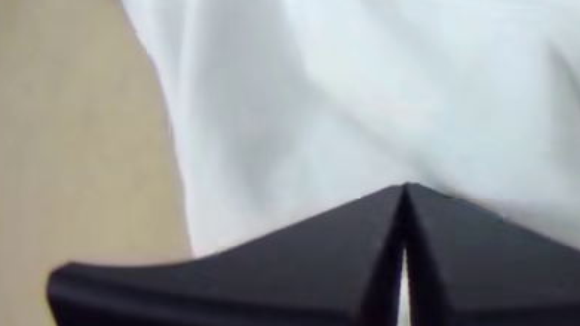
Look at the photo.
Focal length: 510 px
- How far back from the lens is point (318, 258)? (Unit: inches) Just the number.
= 2.6
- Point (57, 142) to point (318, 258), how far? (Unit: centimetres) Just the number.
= 25.2
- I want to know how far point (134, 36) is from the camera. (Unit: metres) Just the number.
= 0.243
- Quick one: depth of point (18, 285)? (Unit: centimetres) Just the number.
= 30.2
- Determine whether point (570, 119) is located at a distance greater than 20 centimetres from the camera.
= nope
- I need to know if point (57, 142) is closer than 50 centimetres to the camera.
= yep
